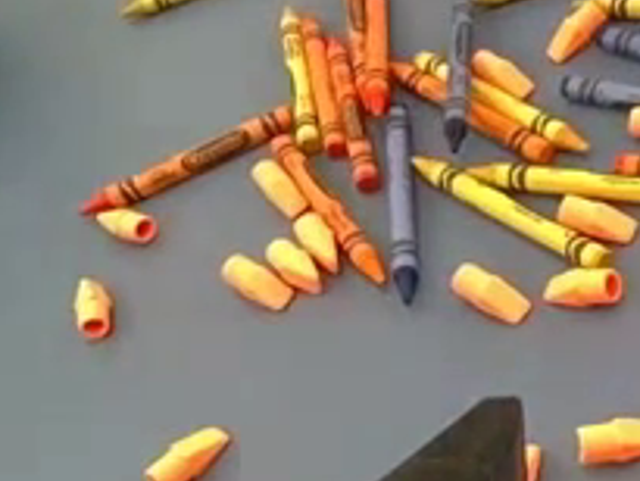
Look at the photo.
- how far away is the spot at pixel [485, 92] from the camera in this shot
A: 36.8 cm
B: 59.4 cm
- A
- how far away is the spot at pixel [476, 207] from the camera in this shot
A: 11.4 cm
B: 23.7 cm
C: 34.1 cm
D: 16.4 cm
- C
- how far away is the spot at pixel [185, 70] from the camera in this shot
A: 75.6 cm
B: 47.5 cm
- B
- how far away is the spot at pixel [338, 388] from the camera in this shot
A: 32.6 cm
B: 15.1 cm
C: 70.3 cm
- A
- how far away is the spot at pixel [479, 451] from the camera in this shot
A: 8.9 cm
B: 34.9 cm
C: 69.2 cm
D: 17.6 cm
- A
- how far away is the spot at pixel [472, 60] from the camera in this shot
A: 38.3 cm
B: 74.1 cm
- A
